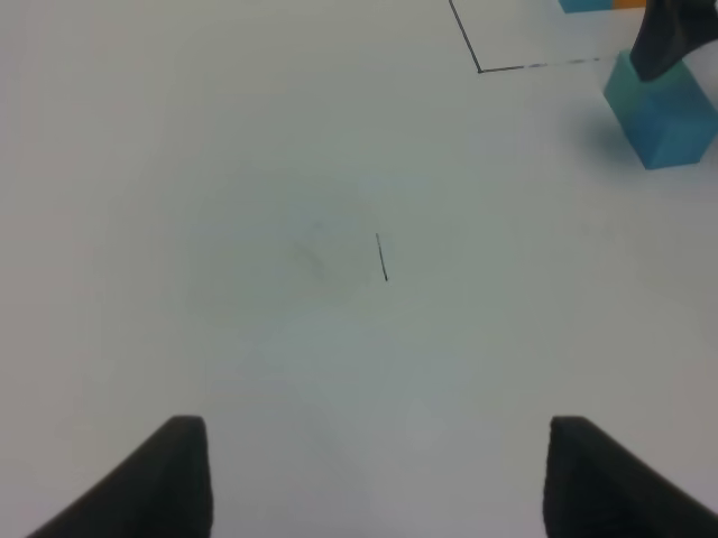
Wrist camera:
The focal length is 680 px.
Give me the depth of the surface at (323, 27). About 516 millimeters.
Give me the depth of the surface at (205, 151). About 447 millimeters.
Give me the depth of the surface at (297, 239). About 410 millimeters.
